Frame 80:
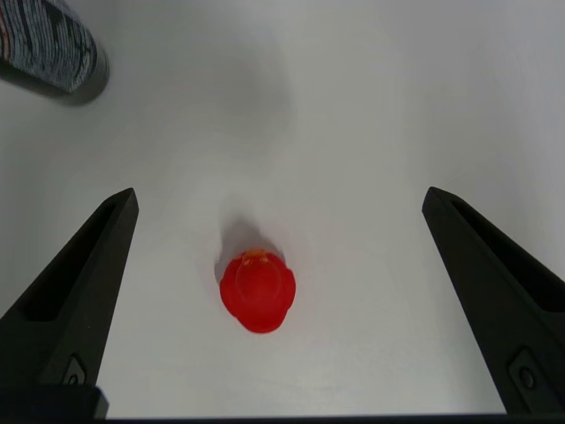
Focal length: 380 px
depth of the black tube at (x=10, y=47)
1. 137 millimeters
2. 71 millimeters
1
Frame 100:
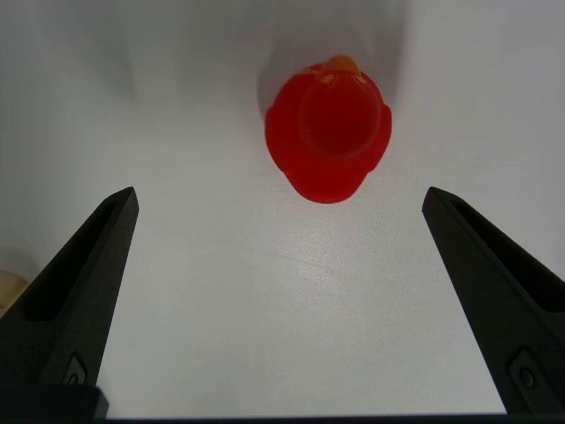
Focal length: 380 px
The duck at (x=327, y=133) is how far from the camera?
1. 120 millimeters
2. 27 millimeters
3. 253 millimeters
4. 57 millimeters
1
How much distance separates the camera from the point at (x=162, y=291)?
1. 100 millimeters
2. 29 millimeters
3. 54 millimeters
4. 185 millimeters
4
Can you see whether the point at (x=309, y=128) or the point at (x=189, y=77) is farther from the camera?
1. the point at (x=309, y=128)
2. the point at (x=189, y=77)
2
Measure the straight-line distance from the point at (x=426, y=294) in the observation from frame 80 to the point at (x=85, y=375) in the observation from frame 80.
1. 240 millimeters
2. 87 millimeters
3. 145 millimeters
1
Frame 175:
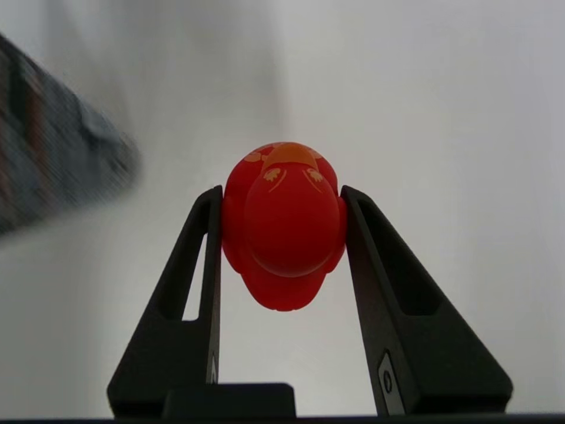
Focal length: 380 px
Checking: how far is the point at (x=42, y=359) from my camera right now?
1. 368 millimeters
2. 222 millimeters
2
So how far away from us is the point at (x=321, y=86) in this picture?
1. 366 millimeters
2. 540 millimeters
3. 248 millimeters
3
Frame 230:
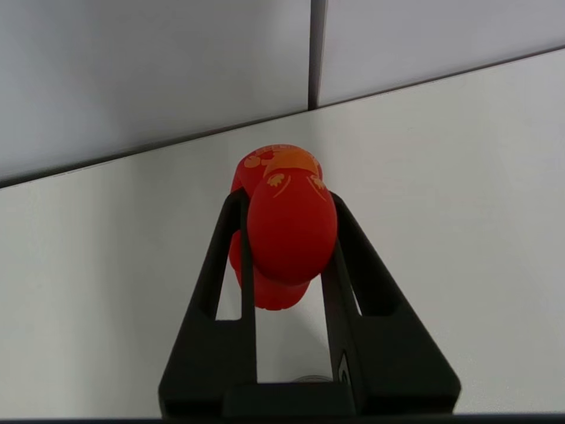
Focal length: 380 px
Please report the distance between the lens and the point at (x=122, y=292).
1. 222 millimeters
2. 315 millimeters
1
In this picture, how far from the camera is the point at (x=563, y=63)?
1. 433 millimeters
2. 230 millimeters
2
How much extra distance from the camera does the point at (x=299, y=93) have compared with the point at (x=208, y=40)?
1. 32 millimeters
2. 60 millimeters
2
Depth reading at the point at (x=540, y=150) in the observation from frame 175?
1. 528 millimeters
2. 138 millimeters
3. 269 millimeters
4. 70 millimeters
3
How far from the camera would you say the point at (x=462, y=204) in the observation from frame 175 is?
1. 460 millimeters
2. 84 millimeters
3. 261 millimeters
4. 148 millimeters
3
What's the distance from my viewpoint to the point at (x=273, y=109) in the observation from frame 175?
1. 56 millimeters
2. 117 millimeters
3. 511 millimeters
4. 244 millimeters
4
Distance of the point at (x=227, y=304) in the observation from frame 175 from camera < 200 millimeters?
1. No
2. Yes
1
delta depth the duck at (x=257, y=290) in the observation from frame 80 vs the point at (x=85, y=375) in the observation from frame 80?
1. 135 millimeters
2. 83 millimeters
1
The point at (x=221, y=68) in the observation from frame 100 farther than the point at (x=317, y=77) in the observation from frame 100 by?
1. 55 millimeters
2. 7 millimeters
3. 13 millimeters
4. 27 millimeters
4
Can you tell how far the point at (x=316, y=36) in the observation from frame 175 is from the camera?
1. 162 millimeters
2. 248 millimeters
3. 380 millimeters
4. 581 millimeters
2
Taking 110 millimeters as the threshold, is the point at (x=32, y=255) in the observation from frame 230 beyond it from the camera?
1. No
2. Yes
2
